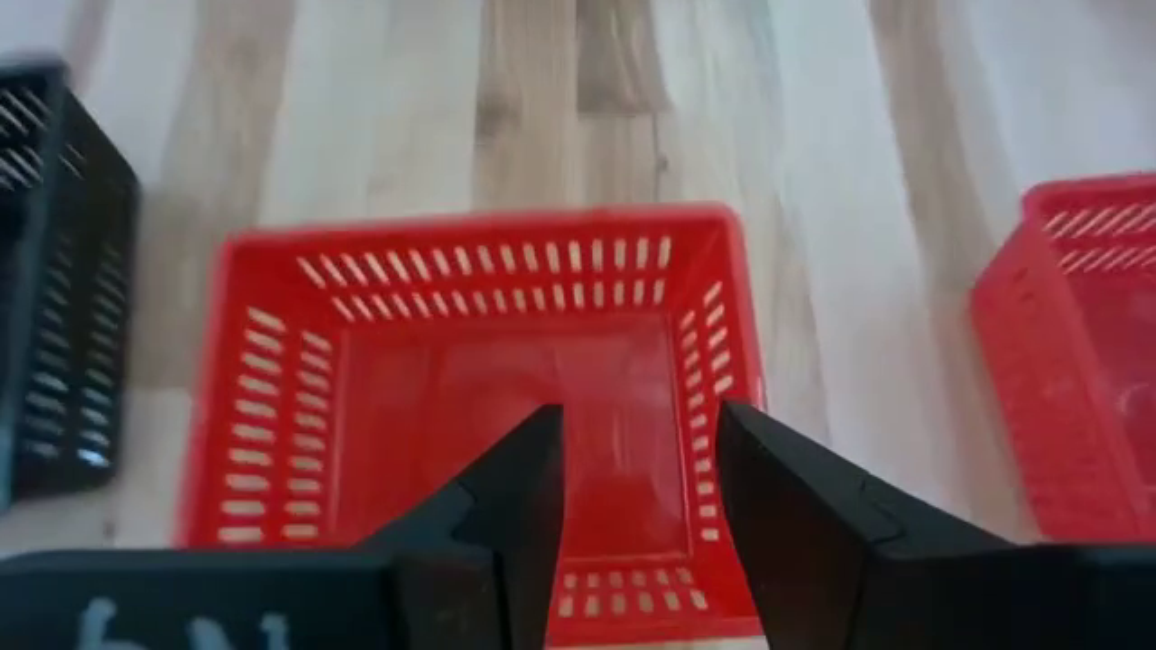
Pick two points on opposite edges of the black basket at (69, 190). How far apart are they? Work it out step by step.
Real size ≈ 13.7 cm
Opposite edges: (69, 91), (69, 490)
Size in the image = 490 - 91 = 399 px
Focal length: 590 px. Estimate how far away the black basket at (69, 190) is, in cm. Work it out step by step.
Depth = focal length · real size / size in the image = 590 · 13.7 / 399 = 20.3 cm
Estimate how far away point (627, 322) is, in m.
0.221
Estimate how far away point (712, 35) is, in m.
0.263
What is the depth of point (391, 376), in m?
0.217
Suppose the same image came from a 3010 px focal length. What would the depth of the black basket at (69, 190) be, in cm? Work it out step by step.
Depth = focal length · real size / size in the image = 3010 · 13.7 / 399 = 103.4 cm
